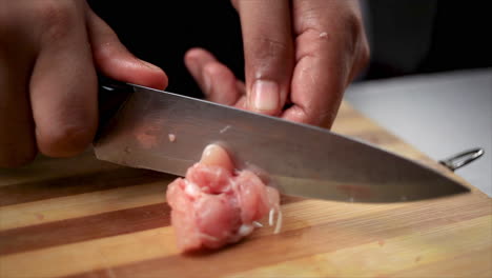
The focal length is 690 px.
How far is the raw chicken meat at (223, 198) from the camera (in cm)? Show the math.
Endpoints: (165, 198), (279, 198)
True size: about 5.0 cm
Size in the image = 279 - 165 = 114 px
Depth = focal length * true size / size in the image = 690 * 5.0 / 114 = 30.3 cm
